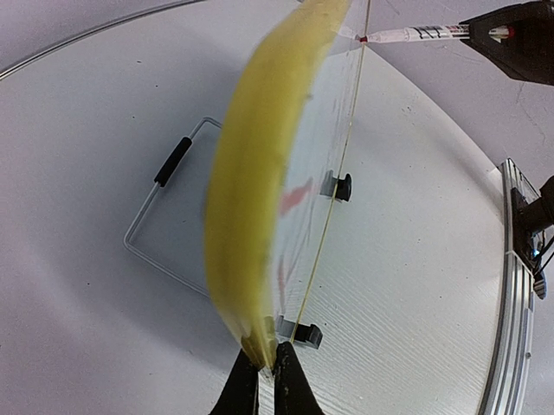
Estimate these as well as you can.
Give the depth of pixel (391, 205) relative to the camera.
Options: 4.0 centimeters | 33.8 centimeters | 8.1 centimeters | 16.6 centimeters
33.8 centimeters
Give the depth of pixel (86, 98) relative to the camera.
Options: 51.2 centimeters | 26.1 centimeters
26.1 centimeters
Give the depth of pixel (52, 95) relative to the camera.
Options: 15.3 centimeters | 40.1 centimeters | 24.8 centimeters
24.8 centimeters
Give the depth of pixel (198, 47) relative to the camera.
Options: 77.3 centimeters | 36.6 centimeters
36.6 centimeters
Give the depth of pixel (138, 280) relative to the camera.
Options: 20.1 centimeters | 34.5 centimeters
20.1 centimeters
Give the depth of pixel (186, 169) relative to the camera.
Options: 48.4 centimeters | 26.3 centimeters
26.3 centimeters
